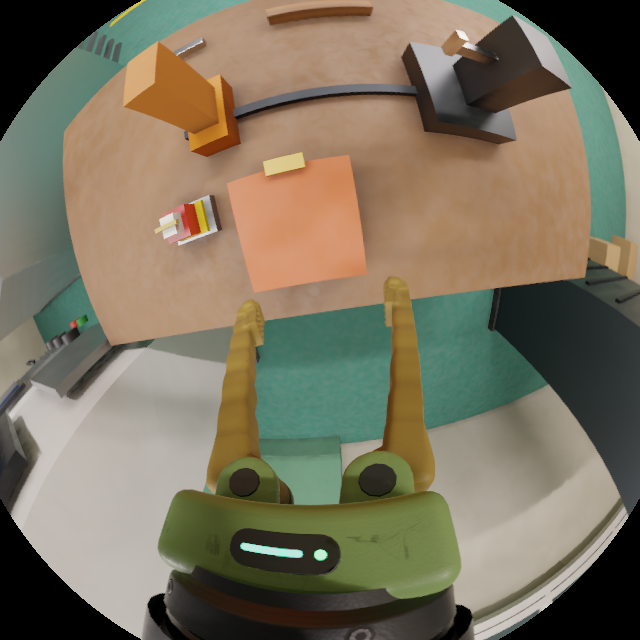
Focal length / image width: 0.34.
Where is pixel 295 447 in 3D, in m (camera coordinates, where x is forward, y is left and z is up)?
(1.653, 0.208, -1.082)

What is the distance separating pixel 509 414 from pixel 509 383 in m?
0.38

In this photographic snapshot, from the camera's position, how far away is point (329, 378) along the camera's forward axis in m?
1.39

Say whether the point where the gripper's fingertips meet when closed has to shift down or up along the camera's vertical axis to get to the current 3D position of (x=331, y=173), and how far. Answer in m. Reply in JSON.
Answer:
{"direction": "up", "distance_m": 0.146}

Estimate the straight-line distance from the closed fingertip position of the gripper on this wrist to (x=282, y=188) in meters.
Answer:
0.15

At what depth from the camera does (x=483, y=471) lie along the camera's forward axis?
3.702 ft

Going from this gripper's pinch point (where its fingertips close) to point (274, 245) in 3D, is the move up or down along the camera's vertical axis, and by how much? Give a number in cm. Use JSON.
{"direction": "up", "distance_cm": 7.3}

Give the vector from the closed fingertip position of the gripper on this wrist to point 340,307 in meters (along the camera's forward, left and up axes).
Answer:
(0.194, -0.033, 0.006)

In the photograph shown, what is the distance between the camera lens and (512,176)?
0.23m

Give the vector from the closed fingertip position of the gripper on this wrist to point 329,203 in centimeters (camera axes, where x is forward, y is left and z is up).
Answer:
(5.0, -0.9, 11.5)

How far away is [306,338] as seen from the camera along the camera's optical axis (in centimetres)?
124.8

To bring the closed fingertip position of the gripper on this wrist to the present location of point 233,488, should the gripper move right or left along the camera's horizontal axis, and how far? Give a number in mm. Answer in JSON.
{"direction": "left", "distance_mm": 25}

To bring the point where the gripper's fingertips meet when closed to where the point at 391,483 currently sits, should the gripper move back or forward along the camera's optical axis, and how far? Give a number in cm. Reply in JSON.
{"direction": "back", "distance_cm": 13.2}

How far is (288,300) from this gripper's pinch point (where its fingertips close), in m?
0.20

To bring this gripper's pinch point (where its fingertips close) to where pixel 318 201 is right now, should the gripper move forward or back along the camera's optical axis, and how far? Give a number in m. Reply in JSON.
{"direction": "forward", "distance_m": 0.049}

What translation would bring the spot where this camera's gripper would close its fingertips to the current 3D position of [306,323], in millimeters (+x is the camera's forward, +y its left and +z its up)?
(1030, 75, -34)

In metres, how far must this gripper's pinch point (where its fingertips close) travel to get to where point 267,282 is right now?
0.12

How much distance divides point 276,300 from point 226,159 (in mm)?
250

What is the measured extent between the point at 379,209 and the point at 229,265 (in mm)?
253

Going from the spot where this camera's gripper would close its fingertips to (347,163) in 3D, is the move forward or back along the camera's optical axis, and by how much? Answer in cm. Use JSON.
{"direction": "forward", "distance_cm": 2.7}
